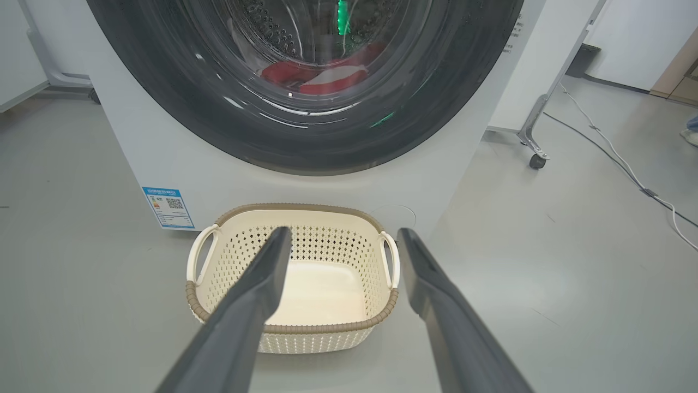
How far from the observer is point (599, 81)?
8.727ft

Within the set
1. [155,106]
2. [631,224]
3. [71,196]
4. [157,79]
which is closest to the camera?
[157,79]

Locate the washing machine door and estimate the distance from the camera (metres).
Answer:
[245,131], 0.364 metres

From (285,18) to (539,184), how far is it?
1008 mm

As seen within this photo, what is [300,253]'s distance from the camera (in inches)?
21.48

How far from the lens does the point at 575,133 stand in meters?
1.450

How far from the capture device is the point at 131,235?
55.3 cm

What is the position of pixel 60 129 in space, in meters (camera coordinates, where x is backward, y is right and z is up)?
(-0.797, -0.915, 0.260)

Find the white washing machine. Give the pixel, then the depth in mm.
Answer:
[218, 185], 468 mm

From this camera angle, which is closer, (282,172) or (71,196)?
(282,172)

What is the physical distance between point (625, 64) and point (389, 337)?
12.352 feet

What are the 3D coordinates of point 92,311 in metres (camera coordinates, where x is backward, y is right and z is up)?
(-0.431, -0.434, -0.170)

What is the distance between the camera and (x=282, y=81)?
0.391 meters

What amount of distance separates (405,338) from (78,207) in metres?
0.767

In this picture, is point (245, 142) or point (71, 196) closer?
point (245, 142)

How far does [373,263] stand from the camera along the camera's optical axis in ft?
1.595

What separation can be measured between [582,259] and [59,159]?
4.772 feet

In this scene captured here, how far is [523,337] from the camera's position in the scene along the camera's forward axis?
1.690 feet

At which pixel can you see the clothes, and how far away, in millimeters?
(321,76), 406 millimeters

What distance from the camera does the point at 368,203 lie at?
518mm
